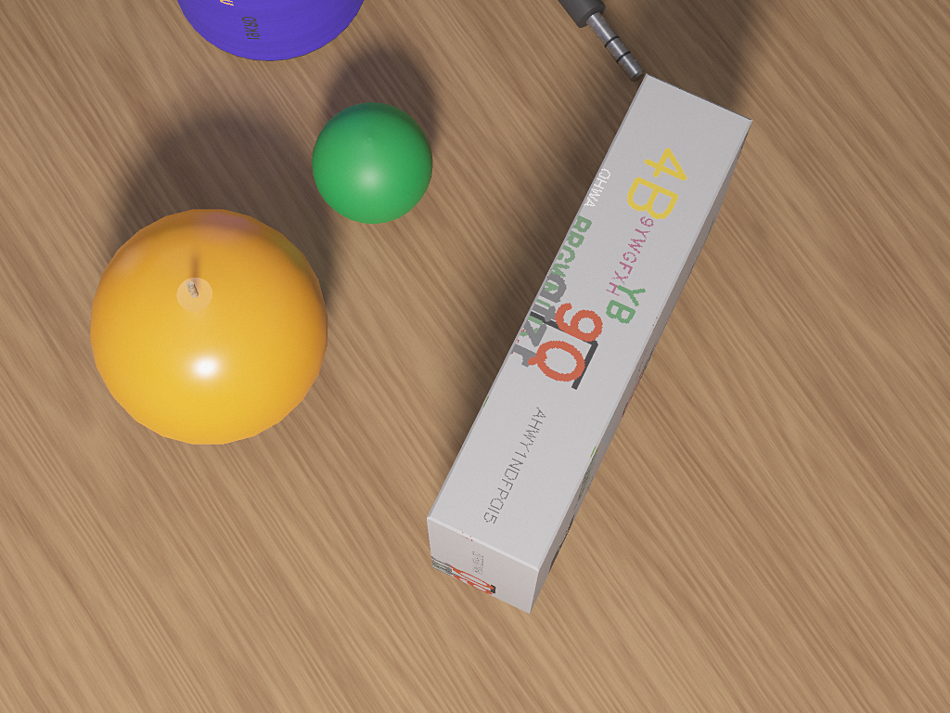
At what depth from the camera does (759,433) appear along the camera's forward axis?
0.67m

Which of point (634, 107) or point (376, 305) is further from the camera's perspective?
point (376, 305)

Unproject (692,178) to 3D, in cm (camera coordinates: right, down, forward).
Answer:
(6.8, -5.6, 59.4)

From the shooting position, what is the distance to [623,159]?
0.59 metres

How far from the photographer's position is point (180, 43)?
706 mm

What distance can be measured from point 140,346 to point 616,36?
0.711 feet

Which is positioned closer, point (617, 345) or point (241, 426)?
point (617, 345)

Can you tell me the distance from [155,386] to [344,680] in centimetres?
12.1

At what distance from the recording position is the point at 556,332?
580 millimetres

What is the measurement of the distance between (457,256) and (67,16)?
17.5 centimetres

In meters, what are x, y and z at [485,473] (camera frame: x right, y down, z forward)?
(0.003, 0.035, 0.568)

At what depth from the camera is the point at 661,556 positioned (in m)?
0.66

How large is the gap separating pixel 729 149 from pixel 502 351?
0.12 meters

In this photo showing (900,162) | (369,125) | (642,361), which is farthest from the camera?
(900,162)

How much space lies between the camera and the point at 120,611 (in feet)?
2.13

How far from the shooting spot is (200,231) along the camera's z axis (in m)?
0.61

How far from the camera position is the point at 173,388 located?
1.988 feet

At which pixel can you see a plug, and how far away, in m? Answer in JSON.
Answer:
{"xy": [604, 33], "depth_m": 0.698}
